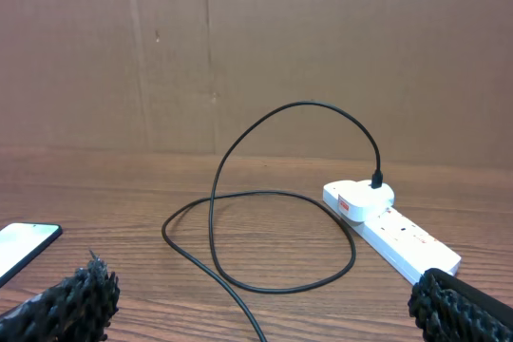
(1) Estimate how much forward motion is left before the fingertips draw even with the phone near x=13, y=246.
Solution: Close to 22.1 centimetres.
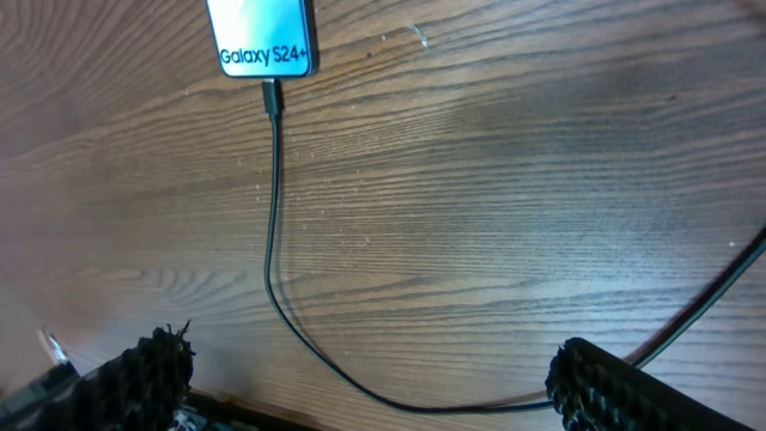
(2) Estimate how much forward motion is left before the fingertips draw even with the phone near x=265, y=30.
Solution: Close to 18.2 centimetres.
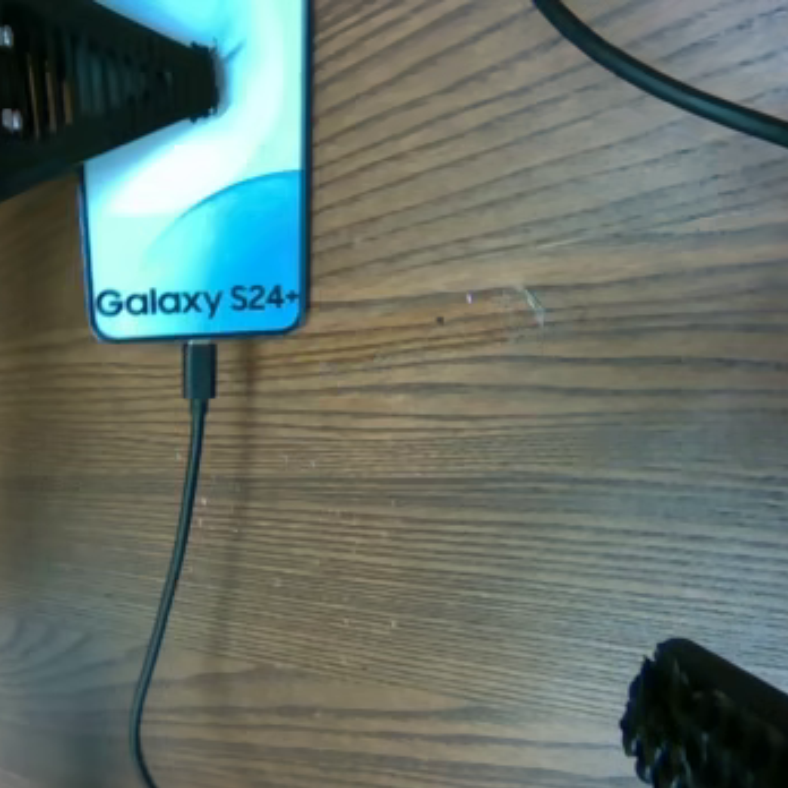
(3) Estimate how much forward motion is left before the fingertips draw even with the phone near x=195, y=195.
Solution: Close to 19.0 centimetres.
